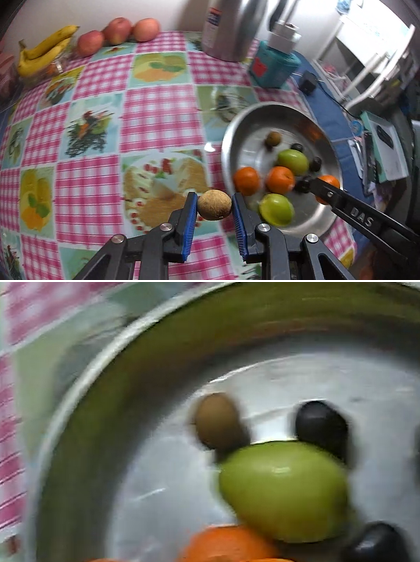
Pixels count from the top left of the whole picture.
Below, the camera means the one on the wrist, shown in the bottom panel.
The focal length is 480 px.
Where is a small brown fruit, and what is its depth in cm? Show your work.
Location: (218, 421)
Opposite edges: (197, 437), (240, 412)
Span in pixels = sqrt((240 - 197)**2 + (437 - 412)**2) = 50 px
Physical span ~ 2.1 cm
Depth = focal length * physical span / span in pixels = 480 * 2.1 / 50 = 20.2 cm
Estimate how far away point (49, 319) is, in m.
0.276
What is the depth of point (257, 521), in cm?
17.4
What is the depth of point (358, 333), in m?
0.212
